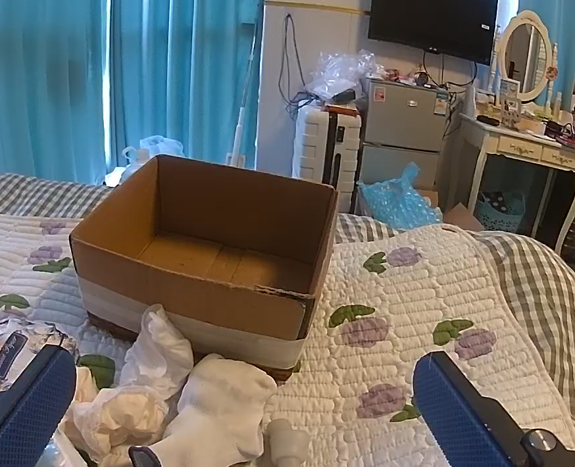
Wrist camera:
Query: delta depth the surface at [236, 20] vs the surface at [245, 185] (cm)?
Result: 157.2cm.
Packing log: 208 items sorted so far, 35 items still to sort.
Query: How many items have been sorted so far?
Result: So far, 208 items have been sorted.
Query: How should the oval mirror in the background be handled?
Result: Gently, holding it by its frame
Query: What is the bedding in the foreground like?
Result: It is a pale quilted cover with a purple flower and green leaf pattern.
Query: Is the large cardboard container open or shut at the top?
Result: It is open at the top.
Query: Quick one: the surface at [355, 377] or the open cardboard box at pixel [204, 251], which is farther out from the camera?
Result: The open cardboard box at pixel [204, 251].
